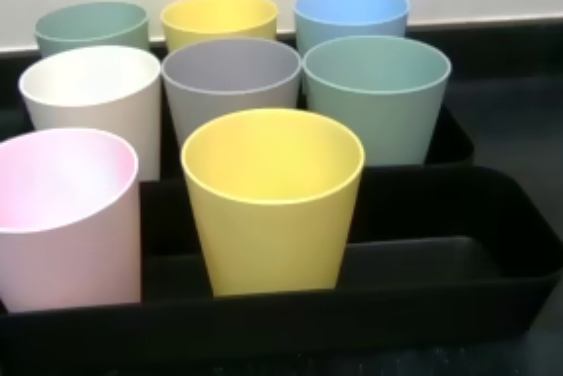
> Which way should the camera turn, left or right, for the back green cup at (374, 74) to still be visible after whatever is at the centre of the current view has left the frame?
right
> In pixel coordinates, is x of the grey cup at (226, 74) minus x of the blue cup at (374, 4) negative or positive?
negative
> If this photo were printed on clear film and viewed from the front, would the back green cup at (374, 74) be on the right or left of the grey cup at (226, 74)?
right
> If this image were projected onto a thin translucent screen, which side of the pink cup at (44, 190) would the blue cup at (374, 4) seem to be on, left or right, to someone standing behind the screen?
left
